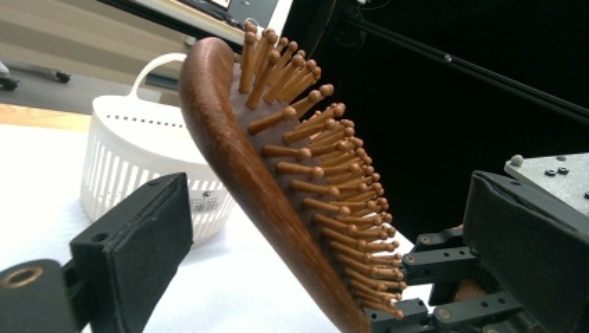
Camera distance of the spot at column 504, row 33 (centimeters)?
Looking through the camera, the spot at column 504, row 33 is about 106.2 cm away.
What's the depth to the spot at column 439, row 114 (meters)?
The distance between the lens and the spot at column 439, row 114 is 1.231 m.
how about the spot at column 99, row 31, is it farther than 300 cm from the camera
No.
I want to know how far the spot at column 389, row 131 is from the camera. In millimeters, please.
In this image, the depth of the spot at column 389, row 131 is roughly 1402 mm.
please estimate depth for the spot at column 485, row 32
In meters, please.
Relative to the camera, the spot at column 485, row 32 sits at a depth of 1.103 m.
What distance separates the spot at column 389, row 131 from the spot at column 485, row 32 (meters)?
The vector from the spot at column 389, row 131 to the spot at column 485, row 32 has a length of 0.517 m.
